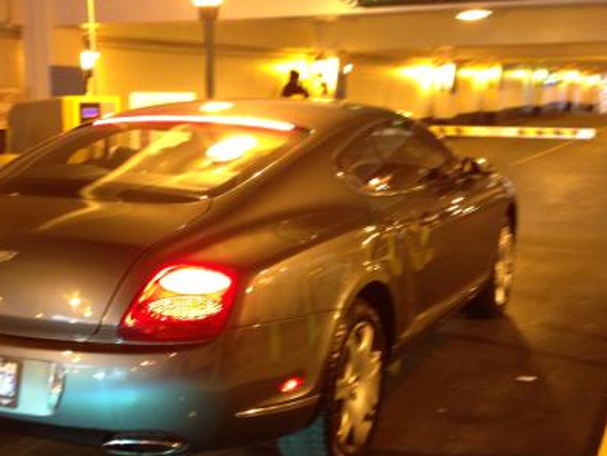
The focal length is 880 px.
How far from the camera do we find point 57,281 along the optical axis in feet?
9.94

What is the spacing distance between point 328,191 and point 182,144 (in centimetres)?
84

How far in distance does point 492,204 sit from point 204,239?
2824 mm

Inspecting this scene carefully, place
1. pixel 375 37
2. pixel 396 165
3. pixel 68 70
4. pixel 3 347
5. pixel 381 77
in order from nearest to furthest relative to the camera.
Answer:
pixel 3 347, pixel 396 165, pixel 68 70, pixel 375 37, pixel 381 77

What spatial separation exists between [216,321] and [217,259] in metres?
0.22

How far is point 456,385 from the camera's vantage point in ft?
16.0

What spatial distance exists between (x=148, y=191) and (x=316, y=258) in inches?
30.2

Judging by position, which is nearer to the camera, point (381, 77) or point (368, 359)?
point (368, 359)

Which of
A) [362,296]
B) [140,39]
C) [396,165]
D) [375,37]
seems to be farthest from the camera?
[375,37]

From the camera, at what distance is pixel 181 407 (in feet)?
9.72

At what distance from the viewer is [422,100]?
2947 cm

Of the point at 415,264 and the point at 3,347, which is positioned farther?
the point at 415,264

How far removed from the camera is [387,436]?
13.6 feet

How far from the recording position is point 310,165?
3797 mm

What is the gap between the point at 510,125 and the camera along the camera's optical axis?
38184mm

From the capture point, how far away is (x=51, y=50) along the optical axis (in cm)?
1244

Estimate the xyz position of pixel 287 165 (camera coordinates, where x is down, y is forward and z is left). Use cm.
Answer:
(-26, 371, 7)

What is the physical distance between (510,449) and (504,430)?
0.23 meters

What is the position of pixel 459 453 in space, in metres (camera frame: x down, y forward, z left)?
(1.02, 3.96, -0.70)

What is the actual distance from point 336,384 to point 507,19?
16429 millimetres

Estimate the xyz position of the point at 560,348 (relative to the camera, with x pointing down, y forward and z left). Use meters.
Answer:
(0.76, 5.59, -1.60)

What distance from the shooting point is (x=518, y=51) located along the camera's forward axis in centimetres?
2598
